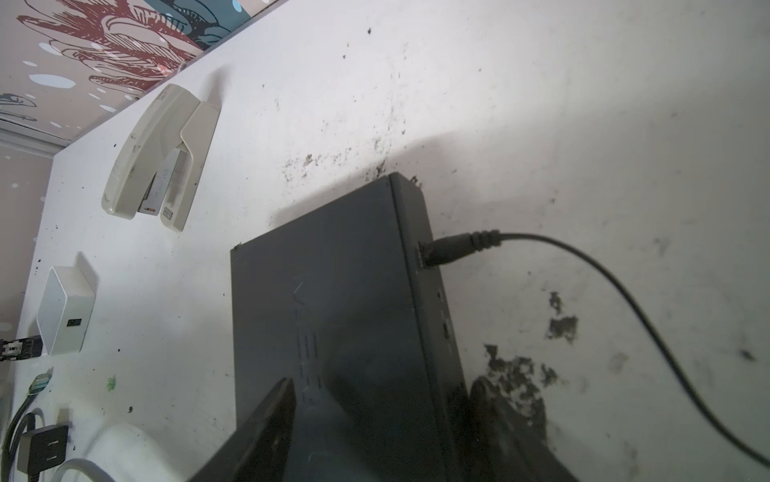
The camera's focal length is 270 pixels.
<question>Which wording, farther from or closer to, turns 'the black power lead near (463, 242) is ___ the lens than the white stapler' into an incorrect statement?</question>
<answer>farther from</answer>
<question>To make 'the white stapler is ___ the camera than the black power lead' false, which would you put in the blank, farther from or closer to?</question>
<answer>closer to</answer>
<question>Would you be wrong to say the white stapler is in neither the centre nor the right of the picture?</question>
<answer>no</answer>
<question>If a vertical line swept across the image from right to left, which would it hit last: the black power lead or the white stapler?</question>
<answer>the white stapler</answer>
